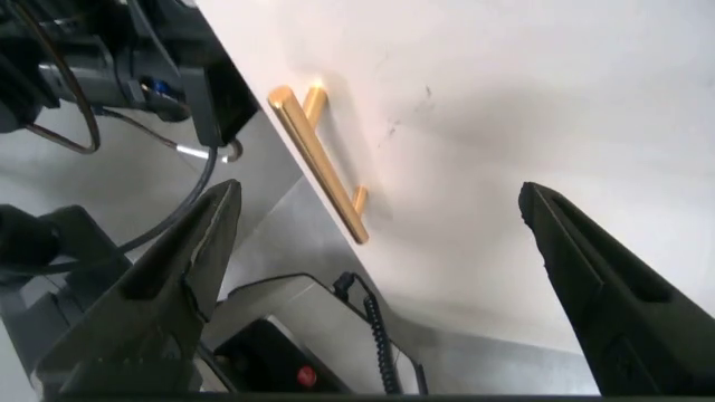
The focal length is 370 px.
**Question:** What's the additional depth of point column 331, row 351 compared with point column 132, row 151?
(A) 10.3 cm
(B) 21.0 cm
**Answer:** A

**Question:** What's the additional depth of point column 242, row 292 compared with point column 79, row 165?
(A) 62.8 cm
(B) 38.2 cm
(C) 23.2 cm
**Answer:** C

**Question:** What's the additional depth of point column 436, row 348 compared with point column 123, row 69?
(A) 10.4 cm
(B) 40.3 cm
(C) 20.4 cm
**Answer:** B

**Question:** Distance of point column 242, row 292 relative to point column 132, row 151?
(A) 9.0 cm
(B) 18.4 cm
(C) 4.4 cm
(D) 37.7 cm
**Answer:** D

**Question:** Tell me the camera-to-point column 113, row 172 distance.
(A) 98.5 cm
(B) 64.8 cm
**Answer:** B

